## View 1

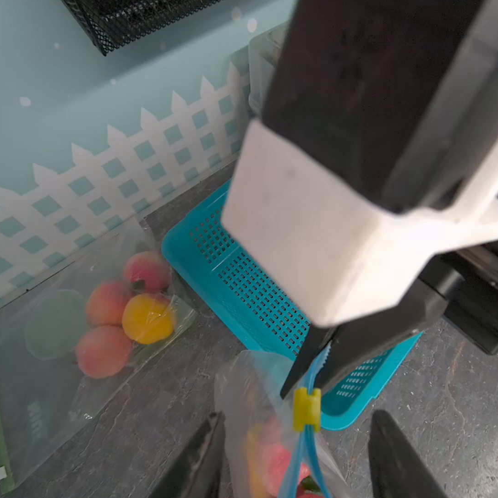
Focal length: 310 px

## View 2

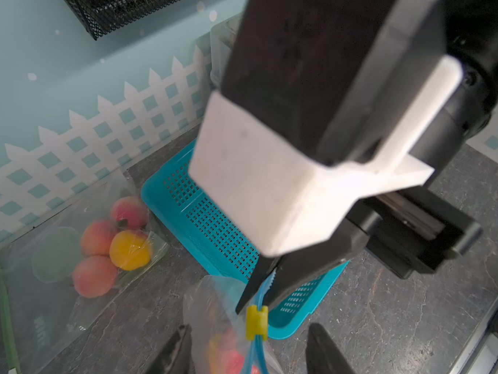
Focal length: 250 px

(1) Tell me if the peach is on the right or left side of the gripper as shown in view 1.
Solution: left
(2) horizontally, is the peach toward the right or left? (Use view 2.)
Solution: left
